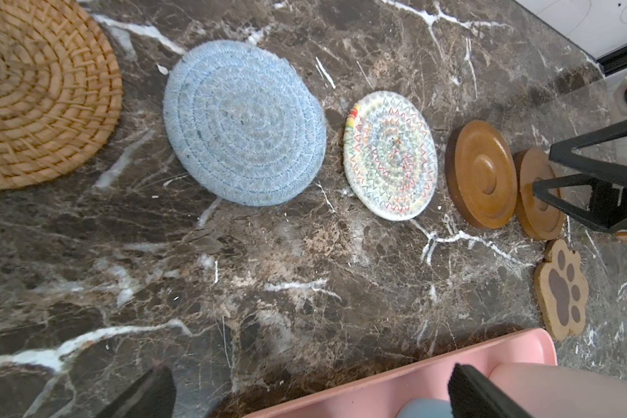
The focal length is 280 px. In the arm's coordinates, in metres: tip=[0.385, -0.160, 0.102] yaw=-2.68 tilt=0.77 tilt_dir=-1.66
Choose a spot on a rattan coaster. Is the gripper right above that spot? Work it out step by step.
Rattan coaster: at (3, 81)
Where the gripper would land: (242, 334)
Offset right in the image ≈ -0.119 m
Offset up in the image ≈ 0.118 m
Image right, in the arm's axes = (cos(yaw), sin(yaw)) = (cos(-2.68), sin(-2.68)) = (-0.895, -0.445)
Image up, in the arm's axes = (-sin(yaw), cos(yaw)) = (0.445, -0.895)
Move = offset right × image right + offset up × image up = -0.119 × (-0.895, -0.445) + 0.118 × (0.445, -0.895) = (0.159, -0.053) m
New position = tip + move = (0.385, -0.160) + (0.159, -0.053) = (0.544, -0.213) m
Length of the move = √(0.159² + (-0.053)²) = 0.168 m
Lined up (within 0.02 m)? 0.168 ≥ 0.02, so no
